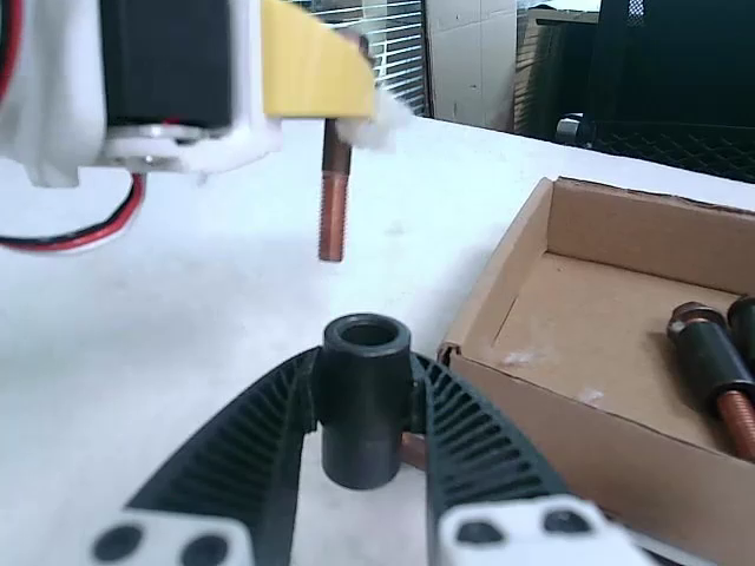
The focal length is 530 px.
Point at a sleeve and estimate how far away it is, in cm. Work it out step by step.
Pixel: (365, 413)
Edge pixels: (363, 314), (363, 489)
Size in the image = 489 − 314 = 175 px
Physical size ≈ 4.0 cm
Depth = focal length × physical size ÷ size in the image = 530 × 4.0 ÷ 175 = 12.1 cm
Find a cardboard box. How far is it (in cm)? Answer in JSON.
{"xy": [511, 390], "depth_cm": 14.6}
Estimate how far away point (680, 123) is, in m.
0.647
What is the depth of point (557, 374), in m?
0.203
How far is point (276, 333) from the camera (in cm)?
22.6
